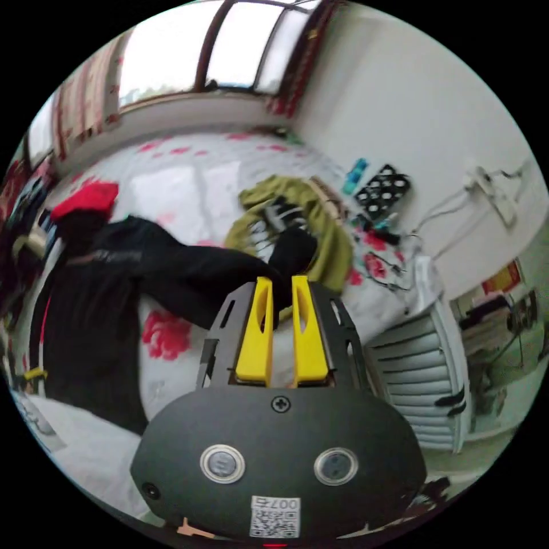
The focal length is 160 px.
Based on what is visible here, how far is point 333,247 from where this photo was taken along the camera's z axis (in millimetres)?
547

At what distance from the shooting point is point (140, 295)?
36.0 cm

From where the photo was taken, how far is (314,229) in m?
0.573

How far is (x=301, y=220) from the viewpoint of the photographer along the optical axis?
1.842ft

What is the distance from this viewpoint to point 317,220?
1.896 feet

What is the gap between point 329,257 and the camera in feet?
1.732
